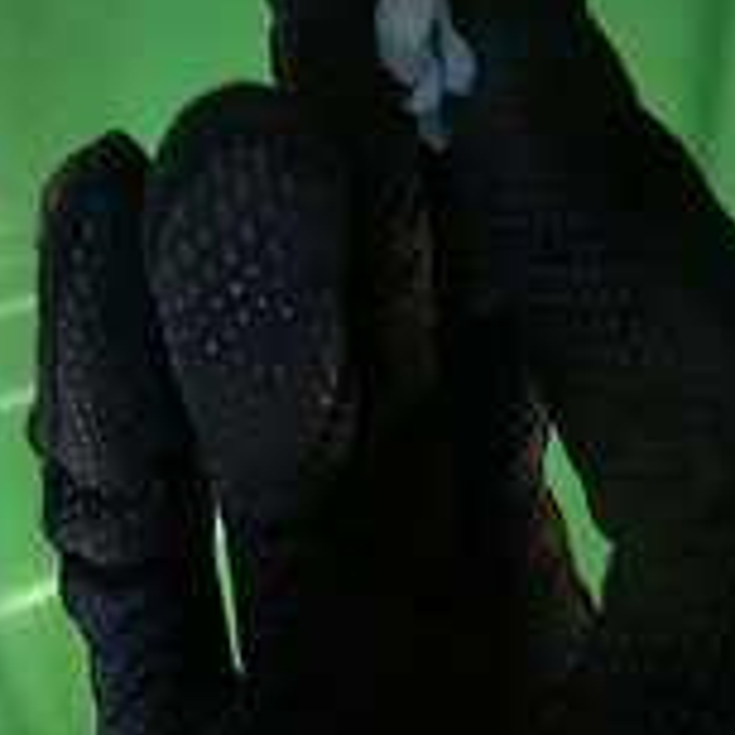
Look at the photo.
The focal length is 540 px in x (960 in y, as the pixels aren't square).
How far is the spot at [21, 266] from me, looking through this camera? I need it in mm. Around 668 millimeters.
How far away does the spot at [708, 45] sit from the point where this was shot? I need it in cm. Around 86.2 centimeters.
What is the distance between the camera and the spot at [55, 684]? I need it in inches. Looks like 29.6 inches.
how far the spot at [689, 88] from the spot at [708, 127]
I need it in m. Close to 0.054 meters.
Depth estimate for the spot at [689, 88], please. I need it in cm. The camera is 86.7 centimeters from the spot at [689, 88].
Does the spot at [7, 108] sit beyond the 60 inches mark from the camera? No.
